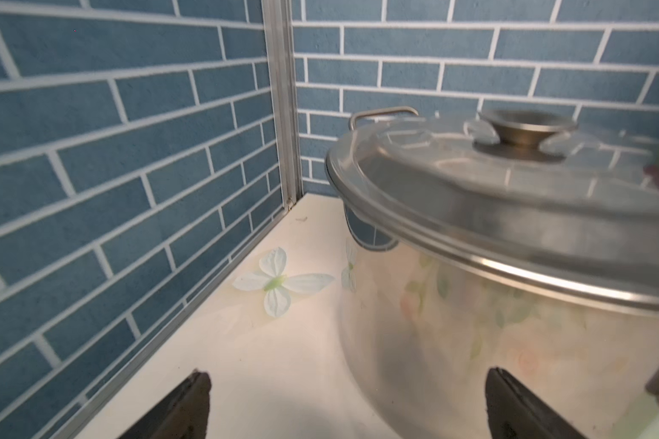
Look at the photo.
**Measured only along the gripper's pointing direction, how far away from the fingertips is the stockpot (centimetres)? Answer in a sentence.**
In the pointing direction, the distance still to close between the jaws and the stockpot is 1.6 cm.

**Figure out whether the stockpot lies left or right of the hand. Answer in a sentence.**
To reach the stockpot, the hand has to go right.

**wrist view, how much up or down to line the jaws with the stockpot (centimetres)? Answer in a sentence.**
In the wrist camera image, the vertical offset of the stockpot from the gripper's pointing line is 2.4 cm up.

